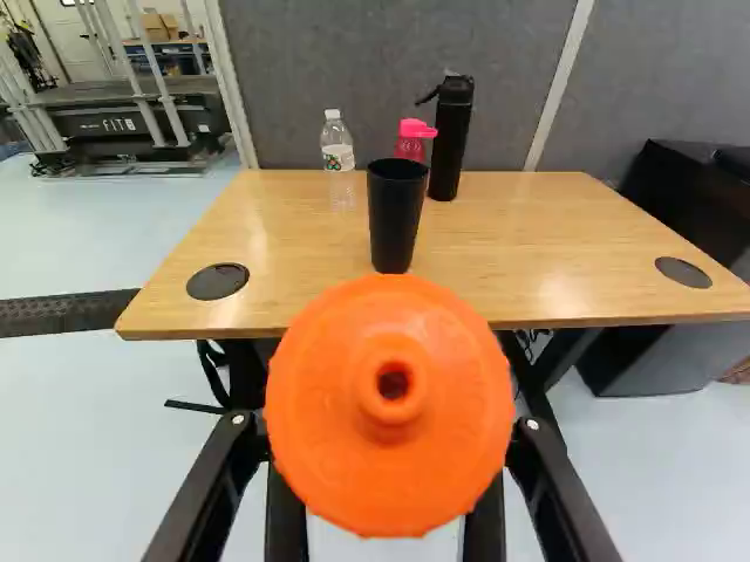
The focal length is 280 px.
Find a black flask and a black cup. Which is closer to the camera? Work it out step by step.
Black flask: at (452, 135), depth ≈ 60.2 cm
Black cup: at (396, 218), depth ≈ 40.5 cm
Comparison: 40.5 < 60.2
Closer to the camera: black cup
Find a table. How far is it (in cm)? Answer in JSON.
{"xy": [529, 251], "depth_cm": 55.0}
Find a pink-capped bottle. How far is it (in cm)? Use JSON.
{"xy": [411, 143], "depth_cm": 60.1}
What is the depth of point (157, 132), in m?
2.305
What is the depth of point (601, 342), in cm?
102.2
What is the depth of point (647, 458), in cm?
89.9
